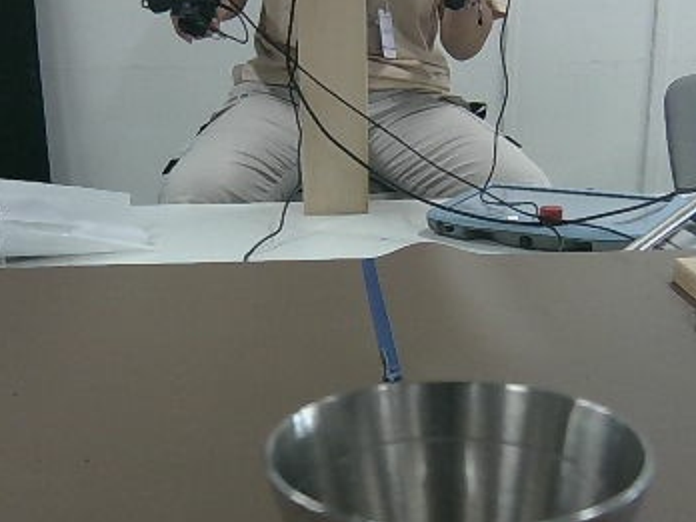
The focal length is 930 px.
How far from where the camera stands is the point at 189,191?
4.821 feet

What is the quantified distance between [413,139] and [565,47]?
46.10 inches

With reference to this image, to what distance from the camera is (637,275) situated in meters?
0.676

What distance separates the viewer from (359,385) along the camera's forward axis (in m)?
0.495

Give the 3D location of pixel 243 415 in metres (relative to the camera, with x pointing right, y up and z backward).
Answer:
(-0.052, -0.076, -0.462)

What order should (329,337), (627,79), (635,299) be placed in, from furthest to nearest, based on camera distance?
1. (627,79)
2. (635,299)
3. (329,337)

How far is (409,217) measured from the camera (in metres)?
1.315

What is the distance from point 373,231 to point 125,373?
75.1 centimetres

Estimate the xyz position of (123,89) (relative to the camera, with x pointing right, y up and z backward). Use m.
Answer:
(-0.610, 0.467, -2.555)

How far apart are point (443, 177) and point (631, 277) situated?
36.30 inches

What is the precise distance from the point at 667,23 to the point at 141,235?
1941 millimetres

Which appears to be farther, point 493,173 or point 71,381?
point 493,173

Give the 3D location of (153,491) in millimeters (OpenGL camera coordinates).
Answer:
(-82, -97, -393)

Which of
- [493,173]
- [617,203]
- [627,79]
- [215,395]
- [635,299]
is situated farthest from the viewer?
[627,79]

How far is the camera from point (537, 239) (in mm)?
1122

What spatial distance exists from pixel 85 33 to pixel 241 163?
120.6cm

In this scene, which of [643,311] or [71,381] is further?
[643,311]

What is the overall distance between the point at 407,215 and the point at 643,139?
1.604 meters

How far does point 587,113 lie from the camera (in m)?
2.673

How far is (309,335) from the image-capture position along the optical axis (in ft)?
1.869

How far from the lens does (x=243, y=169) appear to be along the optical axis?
4.956ft

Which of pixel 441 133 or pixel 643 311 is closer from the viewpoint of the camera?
pixel 643 311

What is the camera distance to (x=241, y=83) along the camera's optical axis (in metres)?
1.819
